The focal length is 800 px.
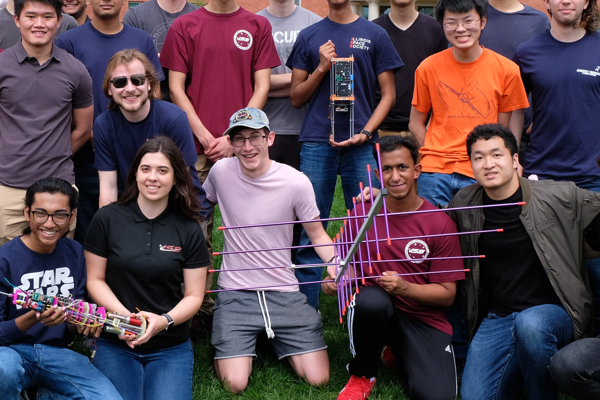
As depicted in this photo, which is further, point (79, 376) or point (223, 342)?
point (223, 342)

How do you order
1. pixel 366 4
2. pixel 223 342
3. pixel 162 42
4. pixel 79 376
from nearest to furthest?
pixel 79 376
pixel 223 342
pixel 162 42
pixel 366 4

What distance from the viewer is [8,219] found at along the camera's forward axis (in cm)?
506

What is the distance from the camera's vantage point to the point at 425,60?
5.80m

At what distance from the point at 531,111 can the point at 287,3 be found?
7.12 ft

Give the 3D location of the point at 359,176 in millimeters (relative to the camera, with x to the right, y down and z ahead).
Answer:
(434, -184, 6137)

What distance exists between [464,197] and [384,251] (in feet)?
2.05

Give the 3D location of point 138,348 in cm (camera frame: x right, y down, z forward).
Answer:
(-98, 90, 488)

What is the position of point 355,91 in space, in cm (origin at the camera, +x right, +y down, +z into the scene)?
(41, -82, 606)

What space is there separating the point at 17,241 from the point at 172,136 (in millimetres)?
1242

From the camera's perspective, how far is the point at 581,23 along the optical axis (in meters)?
5.60

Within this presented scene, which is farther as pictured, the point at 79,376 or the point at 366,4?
the point at 366,4

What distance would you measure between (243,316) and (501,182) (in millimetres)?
1873

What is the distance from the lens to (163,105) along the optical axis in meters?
5.24

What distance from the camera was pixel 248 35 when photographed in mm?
6017

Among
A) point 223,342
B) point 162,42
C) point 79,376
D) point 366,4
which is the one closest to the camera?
point 79,376

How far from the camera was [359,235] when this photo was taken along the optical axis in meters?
4.41

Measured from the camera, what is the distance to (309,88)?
614 cm

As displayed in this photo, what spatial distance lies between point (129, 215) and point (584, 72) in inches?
120

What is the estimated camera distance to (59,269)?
462 cm

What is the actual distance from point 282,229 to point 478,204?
4.20 ft

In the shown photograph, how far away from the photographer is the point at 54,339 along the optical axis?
4642mm

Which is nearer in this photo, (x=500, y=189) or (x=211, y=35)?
(x=500, y=189)
